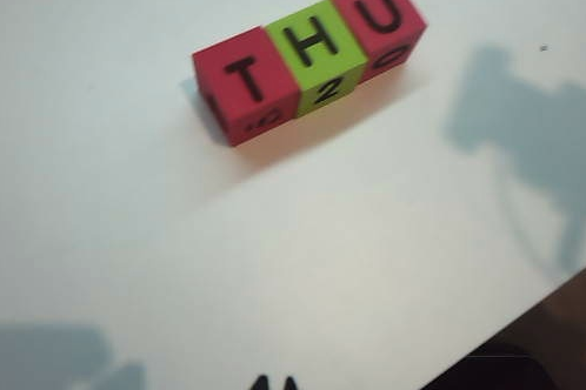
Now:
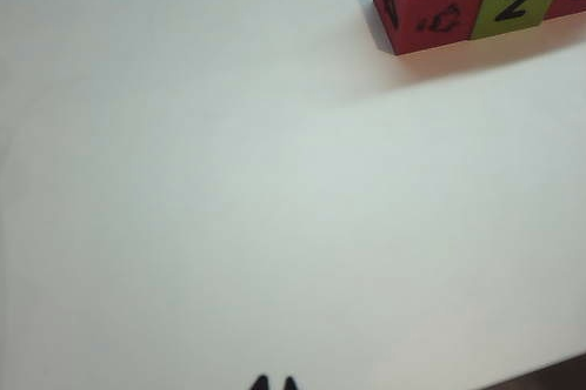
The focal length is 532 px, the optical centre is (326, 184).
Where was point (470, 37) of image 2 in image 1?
[295, 117]
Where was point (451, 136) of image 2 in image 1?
[293, 222]
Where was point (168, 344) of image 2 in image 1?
out of view
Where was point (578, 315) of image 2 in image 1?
[409, 358]
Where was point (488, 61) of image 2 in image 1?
[315, 138]
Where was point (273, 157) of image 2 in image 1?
[138, 280]
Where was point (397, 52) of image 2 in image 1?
[232, 143]
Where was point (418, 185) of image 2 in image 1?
[273, 276]
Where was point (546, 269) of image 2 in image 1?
[383, 326]
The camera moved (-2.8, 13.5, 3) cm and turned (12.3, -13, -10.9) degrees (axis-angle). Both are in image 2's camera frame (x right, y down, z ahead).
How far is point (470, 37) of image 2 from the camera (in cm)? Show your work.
Match in image 1: (295, 117)
Lens distortion: small
With the camera's turn undone = (295, 117) rotated by (-12.3, 13, 10.9) degrees = (419, 238)
Disparity in y = 238 - 37 = 201 px
Pixels from centre = 238 - 184 = 54 px
Depth = (focal length * move down - pixels from centre * move ahead) / disparity = (532 * 13.5 - 54 * 3) / 201 = (7182 - 162) / 201 = 7020 / 201 = 34.9 cm
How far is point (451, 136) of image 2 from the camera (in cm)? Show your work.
Match in image 1: (293, 222)
Lens distortion: small
With the camera's turn undone = (293, 222) rotated by (-12.3, 13, 10.9) degrees = (397, 346)
Disparity in y = 346 - 136 = 210 px
Pixels from centre = 346 - 184 = 162 px
Depth = (focal length * move down - pixels from centre * move ahead) / disparity = (532 * 13.5 - 162 * 3) / 210 = (7182 - 486) / 210 = 6696 / 210 = 31.9 cm
